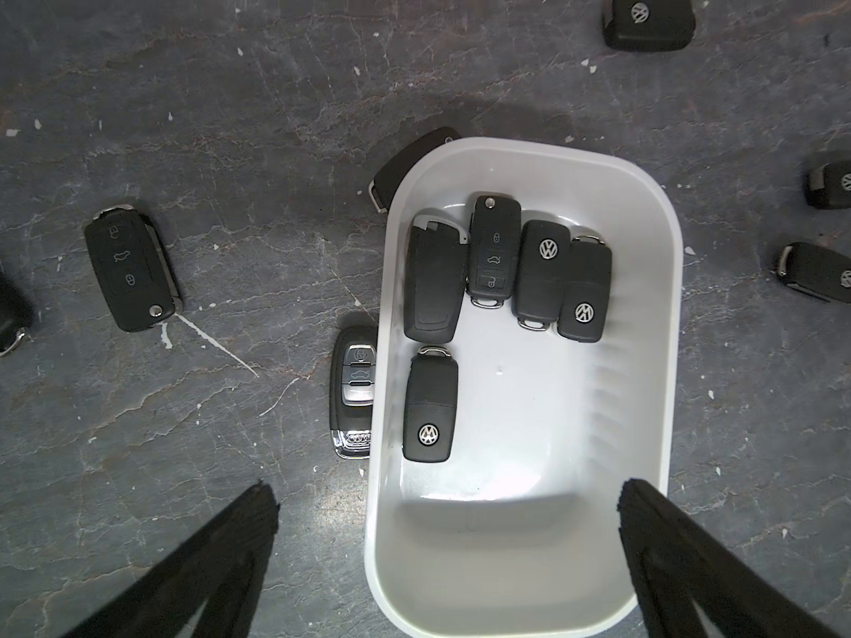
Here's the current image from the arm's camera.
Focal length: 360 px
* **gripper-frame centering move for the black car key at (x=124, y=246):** left by 18.6 centimeters, then up by 2.3 centimeters
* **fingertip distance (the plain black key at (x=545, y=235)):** 18.0 centimeters
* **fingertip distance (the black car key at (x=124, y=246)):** 23.1 centimeters
